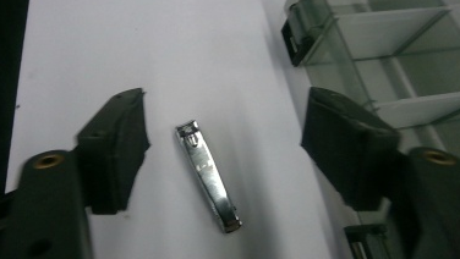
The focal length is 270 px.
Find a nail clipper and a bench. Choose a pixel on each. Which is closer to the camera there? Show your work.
Nail clipper: at (208, 175), depth ≈ 12.8 cm
Bench: at (192, 44), depth ≈ 16.7 cm
Comparison: 12.8 < 16.7
Closer to the camera: nail clipper
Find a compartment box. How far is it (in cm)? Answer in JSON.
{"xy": [388, 44], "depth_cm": 15.7}
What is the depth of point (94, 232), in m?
0.121
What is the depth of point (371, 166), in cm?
7.4
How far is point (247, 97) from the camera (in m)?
0.154
